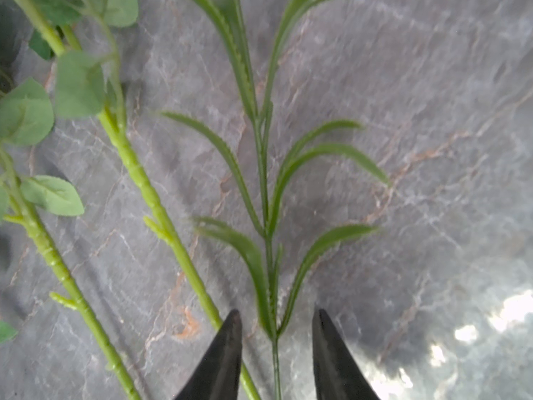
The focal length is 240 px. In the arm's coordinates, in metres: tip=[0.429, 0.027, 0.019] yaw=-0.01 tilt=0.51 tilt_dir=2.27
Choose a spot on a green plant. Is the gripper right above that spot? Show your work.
Green plant: pixel (220, 7)
Where the gripper would land: (281, 317)
Offset right in the image ≈ -0.026 m
Offset up in the image ≈ 0.119 m
Image right, in the arm's axes = (cos(yaw), sin(yaw)) = (cos(-0.01), sin(-0.01)) = (1.000, -0.010)
Image up, in the arm's axes = (-sin(yaw), cos(yaw)) = (0.010, 1.000)
Move = offset right * image right + offset up * image up = -0.026 * (1.000, -0.010) + 0.119 * (0.010, 1.000) = (-0.025, 0.119) m
Goal = tip + move = (0.429, 0.027) + (-0.025, 0.119) = (0.404, 0.146) m
Distance to move = sqrt((-0.025)^2 + 0.119^2) = 0.122 m
Lined up (within 0.02 m)? 0.122 >= 0.02, so no
